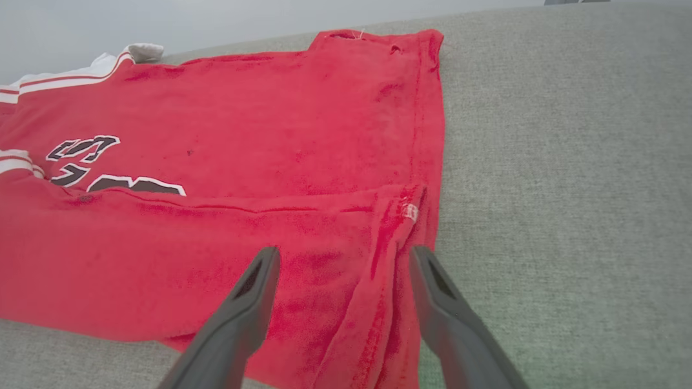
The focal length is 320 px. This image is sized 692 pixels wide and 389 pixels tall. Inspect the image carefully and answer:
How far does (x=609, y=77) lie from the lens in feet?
0.674

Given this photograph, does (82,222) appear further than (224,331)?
Yes

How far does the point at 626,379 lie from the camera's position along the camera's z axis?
11.6 cm

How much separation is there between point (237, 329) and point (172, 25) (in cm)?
53.4

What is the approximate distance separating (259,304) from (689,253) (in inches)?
7.15

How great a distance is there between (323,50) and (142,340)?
0.709 ft

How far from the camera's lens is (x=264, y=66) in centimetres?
24.9

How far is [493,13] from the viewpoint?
27.2 centimetres

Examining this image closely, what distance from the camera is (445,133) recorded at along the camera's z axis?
0.194 metres

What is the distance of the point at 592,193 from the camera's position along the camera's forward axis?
159 mm

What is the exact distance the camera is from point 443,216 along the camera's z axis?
0.531 feet

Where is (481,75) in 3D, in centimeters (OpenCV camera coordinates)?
(9.5, -8.3, 22.4)

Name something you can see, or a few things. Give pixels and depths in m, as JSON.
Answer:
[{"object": "garment", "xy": [246, 129], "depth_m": 0.210}]

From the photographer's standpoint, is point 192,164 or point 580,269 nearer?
point 580,269

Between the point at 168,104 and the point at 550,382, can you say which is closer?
the point at 550,382

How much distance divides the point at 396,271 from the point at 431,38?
0.179 m

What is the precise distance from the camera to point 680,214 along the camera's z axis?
147mm

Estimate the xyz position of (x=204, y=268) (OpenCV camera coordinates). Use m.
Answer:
(-0.069, 0.036, 0.151)
